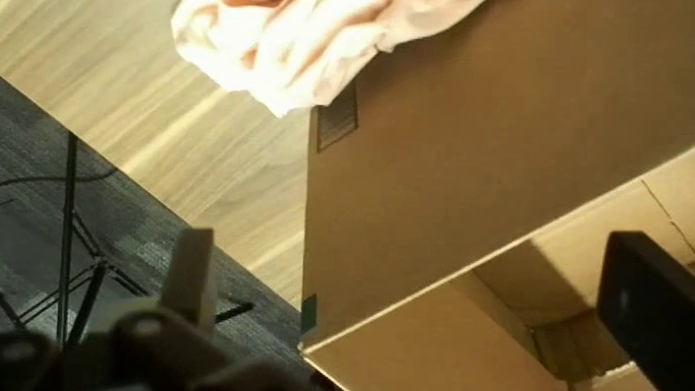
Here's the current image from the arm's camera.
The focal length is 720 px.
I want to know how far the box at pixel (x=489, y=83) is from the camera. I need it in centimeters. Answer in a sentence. It's 42.5 cm away.
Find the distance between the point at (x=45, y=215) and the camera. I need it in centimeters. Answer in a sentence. It's roughly 162.3 cm from the lens.
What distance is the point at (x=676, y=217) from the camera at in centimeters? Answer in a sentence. It's about 65.3 cm away.
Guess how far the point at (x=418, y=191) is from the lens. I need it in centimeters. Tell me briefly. Roughly 40.7 cm.
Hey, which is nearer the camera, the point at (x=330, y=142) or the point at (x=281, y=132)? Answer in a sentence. That would be the point at (x=330, y=142).
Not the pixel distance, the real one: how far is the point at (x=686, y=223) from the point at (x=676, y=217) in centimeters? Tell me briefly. Straight line: 1.1 cm.
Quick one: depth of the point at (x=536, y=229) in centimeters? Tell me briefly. 33.0 cm or so.
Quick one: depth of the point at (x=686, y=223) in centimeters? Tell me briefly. Roughly 65.6 cm.
